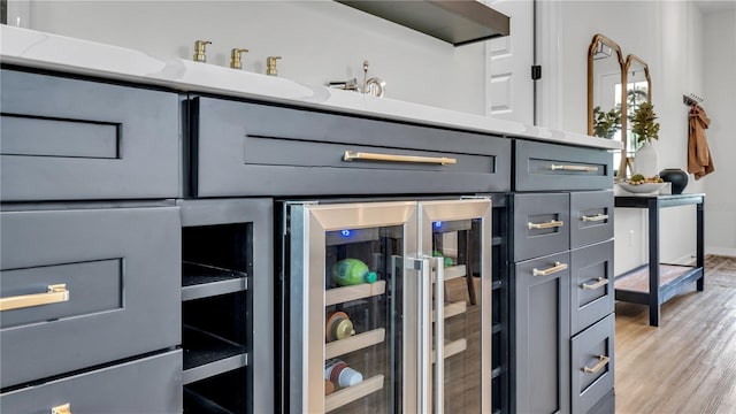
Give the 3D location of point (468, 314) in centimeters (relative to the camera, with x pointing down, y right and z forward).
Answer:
(25, 24, 123)

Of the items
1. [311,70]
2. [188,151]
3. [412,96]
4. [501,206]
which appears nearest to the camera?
[188,151]

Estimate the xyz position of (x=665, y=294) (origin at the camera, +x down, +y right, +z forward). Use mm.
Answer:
(573, 1937, 3436)

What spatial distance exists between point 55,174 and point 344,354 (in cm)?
56

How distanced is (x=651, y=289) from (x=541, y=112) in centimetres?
132

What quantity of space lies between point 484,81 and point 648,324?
76.4 inches

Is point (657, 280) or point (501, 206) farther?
point (657, 280)

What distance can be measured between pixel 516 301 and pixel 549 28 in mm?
2323

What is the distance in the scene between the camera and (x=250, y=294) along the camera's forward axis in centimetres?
80

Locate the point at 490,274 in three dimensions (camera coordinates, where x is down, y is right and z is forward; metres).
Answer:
(0.16, 0.30, 1.28)

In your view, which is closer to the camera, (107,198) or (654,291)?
(107,198)

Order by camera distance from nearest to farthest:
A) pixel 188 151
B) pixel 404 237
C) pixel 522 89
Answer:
1. pixel 188 151
2. pixel 404 237
3. pixel 522 89

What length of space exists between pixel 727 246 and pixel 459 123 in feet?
22.7

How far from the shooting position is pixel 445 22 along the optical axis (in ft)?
6.61

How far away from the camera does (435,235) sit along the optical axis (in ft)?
3.65

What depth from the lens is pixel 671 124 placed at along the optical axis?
5422 millimetres

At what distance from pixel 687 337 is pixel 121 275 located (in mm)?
3232

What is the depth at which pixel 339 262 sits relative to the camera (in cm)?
92

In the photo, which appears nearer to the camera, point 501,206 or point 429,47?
point 501,206

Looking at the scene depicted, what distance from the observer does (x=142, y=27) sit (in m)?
1.26

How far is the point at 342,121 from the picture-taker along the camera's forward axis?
0.92 m

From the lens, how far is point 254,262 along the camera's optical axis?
799 millimetres

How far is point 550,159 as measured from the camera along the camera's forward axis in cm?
153
